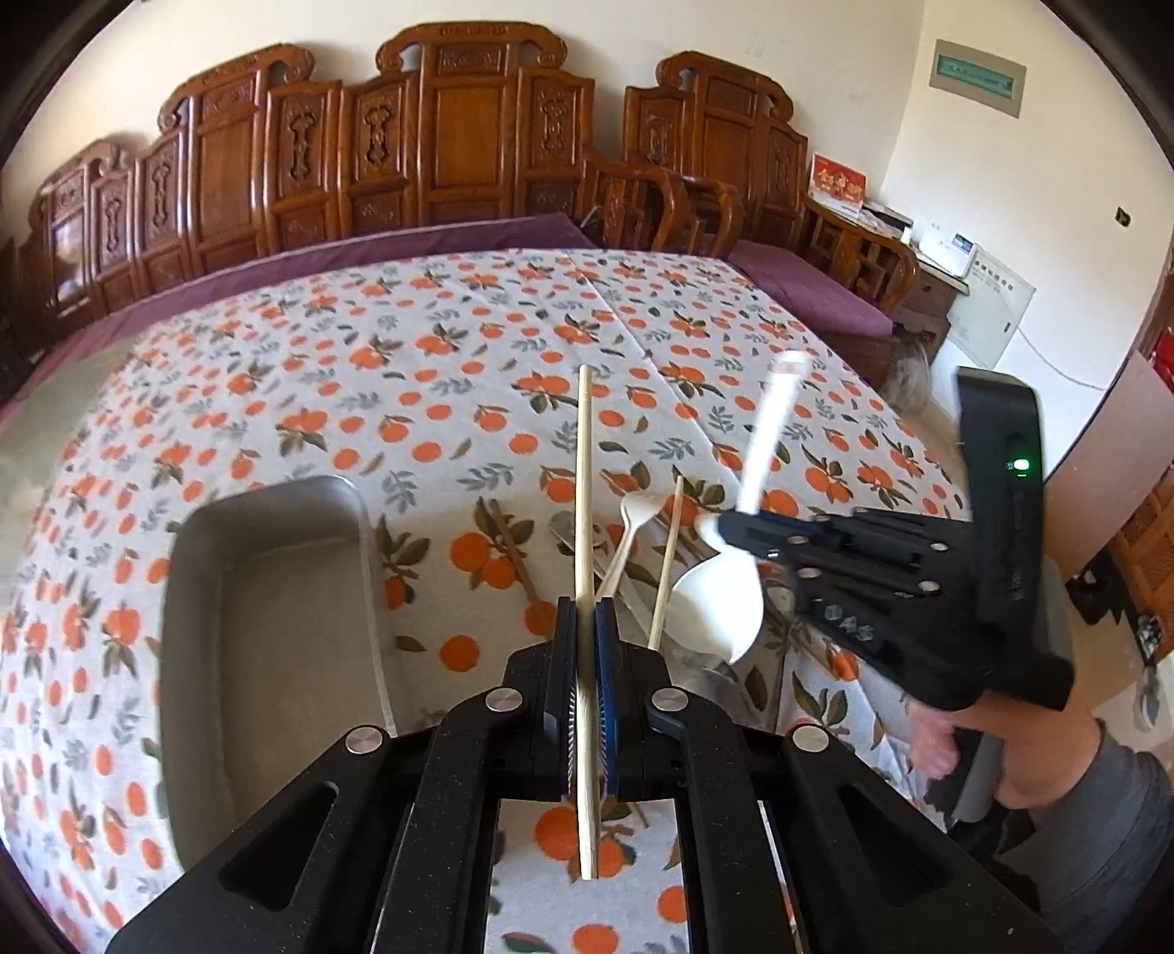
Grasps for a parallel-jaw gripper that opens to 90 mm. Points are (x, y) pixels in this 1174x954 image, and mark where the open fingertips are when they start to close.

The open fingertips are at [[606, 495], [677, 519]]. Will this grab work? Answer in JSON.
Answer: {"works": true}

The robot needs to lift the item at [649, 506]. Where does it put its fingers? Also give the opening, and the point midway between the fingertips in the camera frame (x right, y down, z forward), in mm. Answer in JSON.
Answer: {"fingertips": [[607, 524], [672, 503]], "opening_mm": 50, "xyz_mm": [35, 9, 291]}

